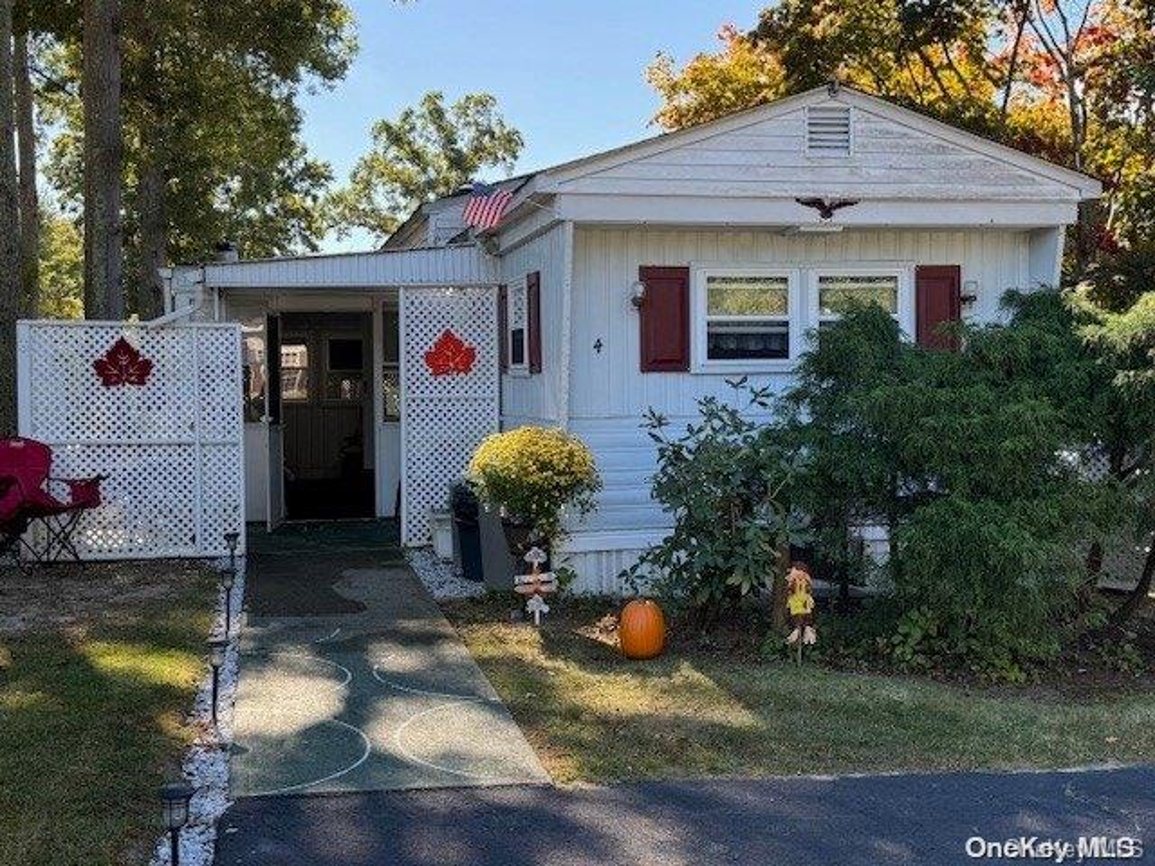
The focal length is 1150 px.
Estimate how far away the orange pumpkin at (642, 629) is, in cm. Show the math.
Edge pixels: (642, 598), (642, 659)
Real size: about 35.2 cm
Apparent size = 659 - 598 = 61 px
Depth = focal length * real size / apparent size = 1150 * 35.2 / 61 = 663.6 cm
